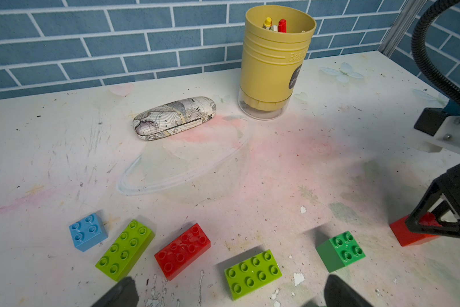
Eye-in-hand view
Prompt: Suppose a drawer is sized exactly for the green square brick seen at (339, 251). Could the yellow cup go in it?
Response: no

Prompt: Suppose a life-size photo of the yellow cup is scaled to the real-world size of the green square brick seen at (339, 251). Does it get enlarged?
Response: no

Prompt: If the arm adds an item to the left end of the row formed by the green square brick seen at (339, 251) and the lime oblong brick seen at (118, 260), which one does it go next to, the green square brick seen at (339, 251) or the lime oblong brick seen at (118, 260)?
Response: the lime oblong brick

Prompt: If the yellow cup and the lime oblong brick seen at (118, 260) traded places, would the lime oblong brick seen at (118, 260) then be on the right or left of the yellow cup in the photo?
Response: right

